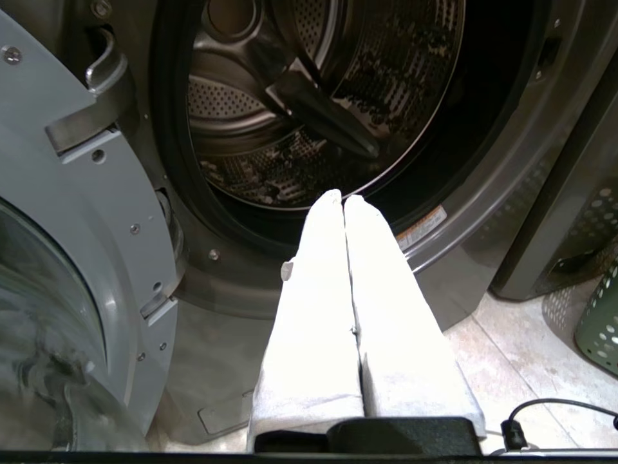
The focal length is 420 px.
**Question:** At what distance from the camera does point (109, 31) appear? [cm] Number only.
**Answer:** 25.8

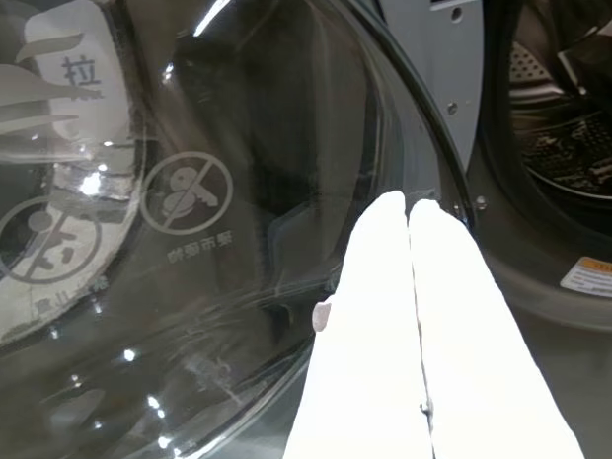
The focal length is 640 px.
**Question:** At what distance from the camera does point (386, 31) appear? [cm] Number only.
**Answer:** 32.7

